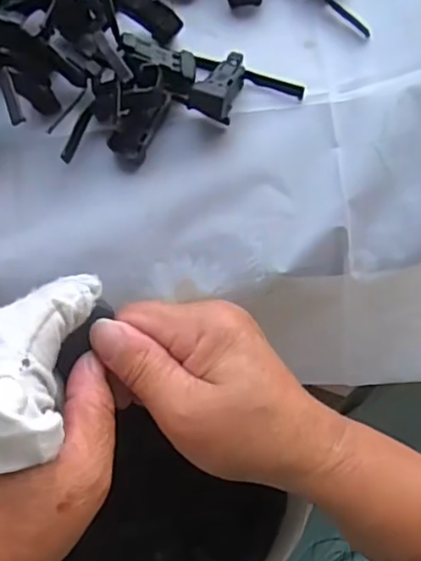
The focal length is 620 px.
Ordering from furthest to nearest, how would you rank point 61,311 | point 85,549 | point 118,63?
point 85,549
point 118,63
point 61,311

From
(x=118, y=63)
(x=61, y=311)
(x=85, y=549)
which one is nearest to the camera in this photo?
(x=61, y=311)

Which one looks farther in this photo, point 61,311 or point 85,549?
point 85,549

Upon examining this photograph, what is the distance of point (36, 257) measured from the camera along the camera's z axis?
35.1 centimetres

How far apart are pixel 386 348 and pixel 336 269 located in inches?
2.17

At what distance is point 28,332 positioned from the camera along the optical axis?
0.753 feet

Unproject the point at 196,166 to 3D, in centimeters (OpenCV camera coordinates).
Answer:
(-0.7, -6.3, 37.1)

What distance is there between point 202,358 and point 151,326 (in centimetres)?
2.7

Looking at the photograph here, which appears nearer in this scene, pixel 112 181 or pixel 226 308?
pixel 226 308

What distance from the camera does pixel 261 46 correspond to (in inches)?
15.70

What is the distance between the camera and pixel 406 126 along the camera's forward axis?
35.9cm

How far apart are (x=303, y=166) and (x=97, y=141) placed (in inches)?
4.72

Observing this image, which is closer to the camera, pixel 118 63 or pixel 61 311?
pixel 61 311

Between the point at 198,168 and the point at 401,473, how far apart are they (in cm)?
20.5

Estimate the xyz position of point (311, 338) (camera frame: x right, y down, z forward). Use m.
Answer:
(0.059, 0.035, 0.355)

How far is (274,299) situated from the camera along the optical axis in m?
0.349

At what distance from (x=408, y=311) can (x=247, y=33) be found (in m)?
0.196

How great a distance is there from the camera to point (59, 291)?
0.250 metres

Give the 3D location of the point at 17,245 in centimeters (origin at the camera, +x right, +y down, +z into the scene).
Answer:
(-10.6, -1.7, 35.4)

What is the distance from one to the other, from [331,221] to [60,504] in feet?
0.687

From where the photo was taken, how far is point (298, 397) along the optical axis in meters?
0.257

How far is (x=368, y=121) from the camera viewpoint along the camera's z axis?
365 millimetres

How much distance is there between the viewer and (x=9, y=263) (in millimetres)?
350
